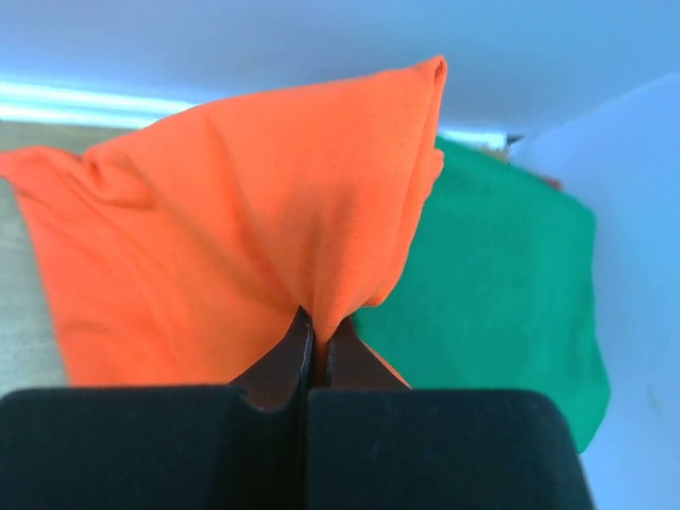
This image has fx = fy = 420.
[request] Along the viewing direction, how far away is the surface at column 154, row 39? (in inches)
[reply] roughly 8.5 in
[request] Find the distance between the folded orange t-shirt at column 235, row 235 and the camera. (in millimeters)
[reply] roughly 159 mm
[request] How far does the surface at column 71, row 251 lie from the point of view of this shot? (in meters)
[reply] roughly 0.206 m
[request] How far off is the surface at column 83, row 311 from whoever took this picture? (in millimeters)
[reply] roughly 205 mm
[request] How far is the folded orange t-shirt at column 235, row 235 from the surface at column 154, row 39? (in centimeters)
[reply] roughly 13.1 cm
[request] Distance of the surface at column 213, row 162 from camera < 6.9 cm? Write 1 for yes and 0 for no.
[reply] 0
